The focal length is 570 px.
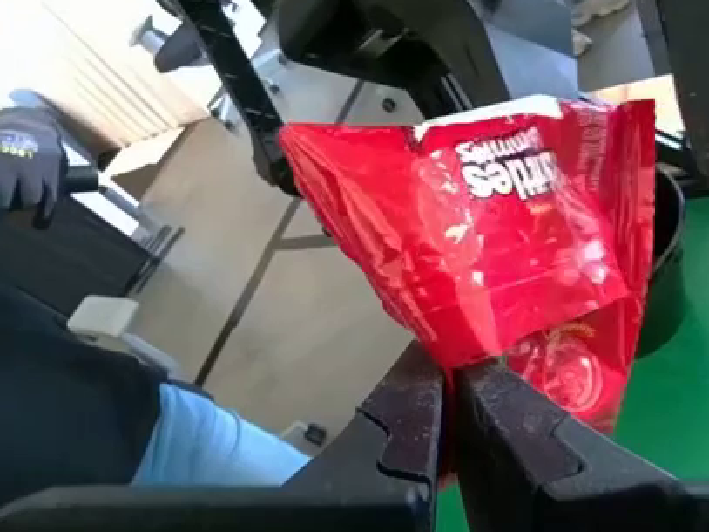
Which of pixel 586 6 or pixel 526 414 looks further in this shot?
pixel 586 6

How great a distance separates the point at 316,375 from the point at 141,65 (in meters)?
3.148

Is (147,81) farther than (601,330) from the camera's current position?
Yes

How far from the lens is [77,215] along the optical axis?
291.7 cm

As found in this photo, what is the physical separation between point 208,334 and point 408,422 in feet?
8.373

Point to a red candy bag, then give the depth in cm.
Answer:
[495,243], 9.5 cm

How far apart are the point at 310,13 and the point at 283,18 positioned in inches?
0.77

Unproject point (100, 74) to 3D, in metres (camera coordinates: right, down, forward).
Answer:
(-1.780, -1.348, 4.146)

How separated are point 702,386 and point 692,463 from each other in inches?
2.37

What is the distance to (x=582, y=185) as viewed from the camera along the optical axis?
110mm

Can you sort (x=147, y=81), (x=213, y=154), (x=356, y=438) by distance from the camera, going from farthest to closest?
(x=147, y=81), (x=213, y=154), (x=356, y=438)

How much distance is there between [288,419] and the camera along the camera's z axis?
189.6 cm

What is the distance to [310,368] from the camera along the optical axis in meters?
1.990

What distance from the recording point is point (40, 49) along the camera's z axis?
13.046 feet

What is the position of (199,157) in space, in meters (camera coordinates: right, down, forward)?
(-1.056, -0.741, 4.006)

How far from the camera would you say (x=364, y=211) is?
9.0 cm

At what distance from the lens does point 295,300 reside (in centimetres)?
232.1

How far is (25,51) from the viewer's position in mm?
3960
